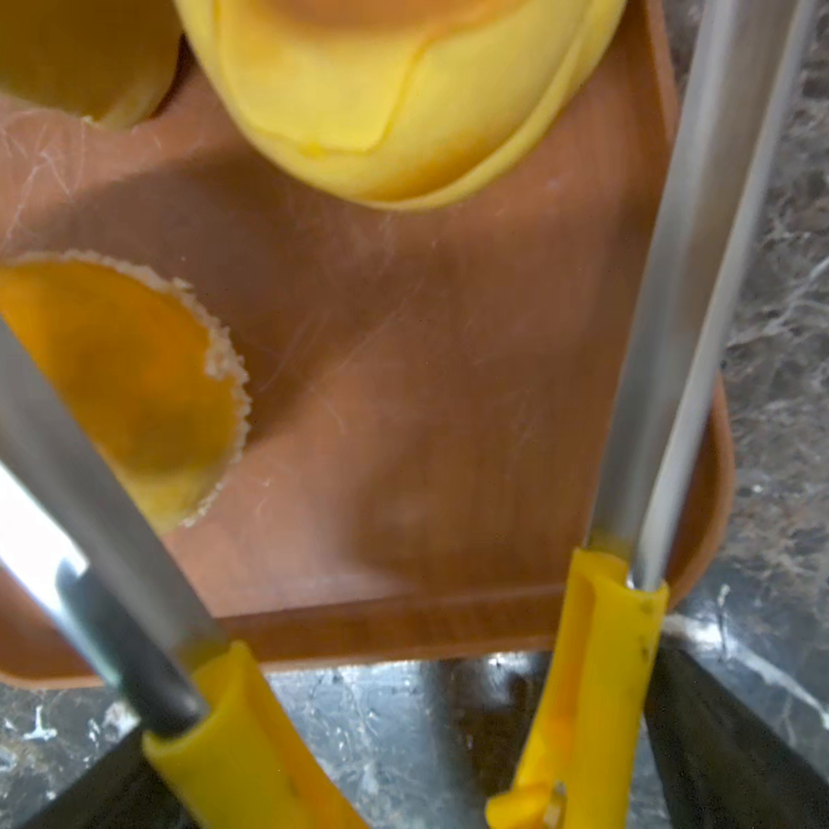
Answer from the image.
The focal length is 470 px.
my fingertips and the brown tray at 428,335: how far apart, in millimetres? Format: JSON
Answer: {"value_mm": 72}
